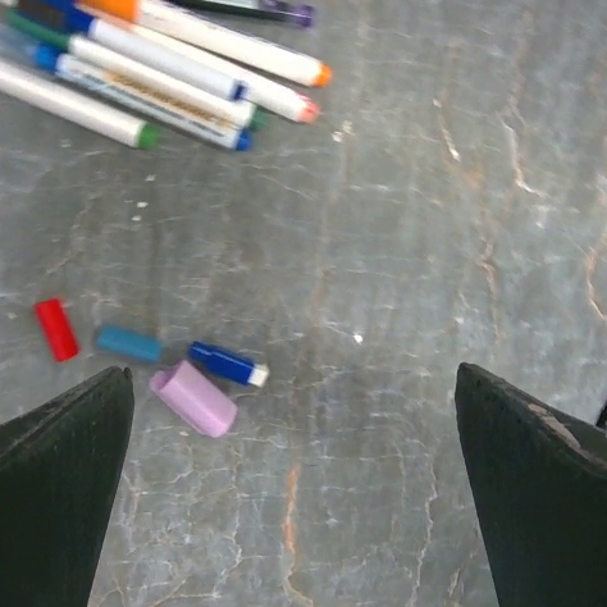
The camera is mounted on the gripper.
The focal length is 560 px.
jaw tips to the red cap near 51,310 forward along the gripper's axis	3.6 inches
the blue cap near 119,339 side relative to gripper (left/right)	left
